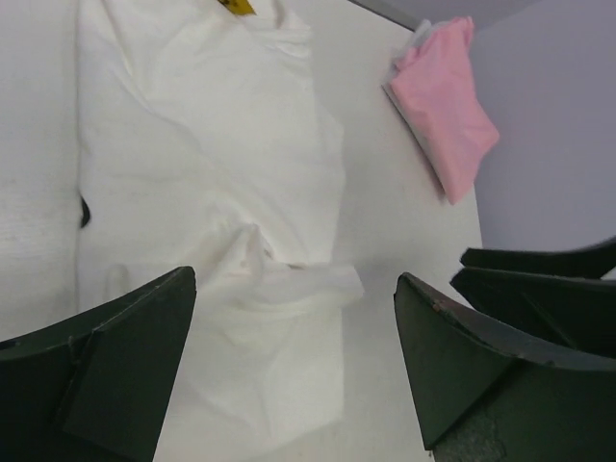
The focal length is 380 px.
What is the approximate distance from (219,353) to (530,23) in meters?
0.715

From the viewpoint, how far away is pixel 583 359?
0.217 ft

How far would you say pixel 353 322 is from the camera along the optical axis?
435mm

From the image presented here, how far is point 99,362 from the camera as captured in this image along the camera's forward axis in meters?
0.083

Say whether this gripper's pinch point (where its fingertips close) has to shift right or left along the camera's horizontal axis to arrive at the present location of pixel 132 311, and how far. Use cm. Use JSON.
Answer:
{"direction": "left", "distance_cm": 4.0}

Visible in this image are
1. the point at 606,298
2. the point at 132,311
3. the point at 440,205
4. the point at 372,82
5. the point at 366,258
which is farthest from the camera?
the point at 440,205

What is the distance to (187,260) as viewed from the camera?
0.304 m

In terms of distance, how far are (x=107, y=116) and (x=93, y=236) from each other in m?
0.088

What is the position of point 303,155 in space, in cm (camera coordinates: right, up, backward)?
(-0.2, 8.5, -40.4)

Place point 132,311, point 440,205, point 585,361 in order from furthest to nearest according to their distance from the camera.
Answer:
1. point 440,205
2. point 132,311
3. point 585,361

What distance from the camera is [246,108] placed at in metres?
0.360

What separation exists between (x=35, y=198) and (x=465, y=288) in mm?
271

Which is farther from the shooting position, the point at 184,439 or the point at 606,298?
the point at 184,439

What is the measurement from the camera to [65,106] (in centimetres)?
25.7

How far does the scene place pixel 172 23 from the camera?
12.36 inches

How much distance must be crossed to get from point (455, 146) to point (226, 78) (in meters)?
0.361

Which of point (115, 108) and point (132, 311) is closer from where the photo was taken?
point (132, 311)

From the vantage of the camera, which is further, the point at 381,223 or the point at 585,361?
the point at 381,223

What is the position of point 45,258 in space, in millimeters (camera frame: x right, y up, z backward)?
(-168, -15, -242)

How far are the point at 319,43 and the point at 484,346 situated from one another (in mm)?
437

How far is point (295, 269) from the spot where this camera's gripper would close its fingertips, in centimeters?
23.1

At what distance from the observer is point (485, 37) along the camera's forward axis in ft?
2.248

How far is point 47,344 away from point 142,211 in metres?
0.225

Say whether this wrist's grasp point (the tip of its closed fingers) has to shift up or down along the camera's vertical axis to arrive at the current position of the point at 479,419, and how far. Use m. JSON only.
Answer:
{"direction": "down", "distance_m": 0.020}

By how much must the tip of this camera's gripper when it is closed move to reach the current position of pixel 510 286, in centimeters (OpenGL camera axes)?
(11.5, -1.0, -5.3)

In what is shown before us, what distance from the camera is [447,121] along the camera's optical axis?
0.546 metres

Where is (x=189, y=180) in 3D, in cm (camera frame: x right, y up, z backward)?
(-9.6, 4.5, -31.2)
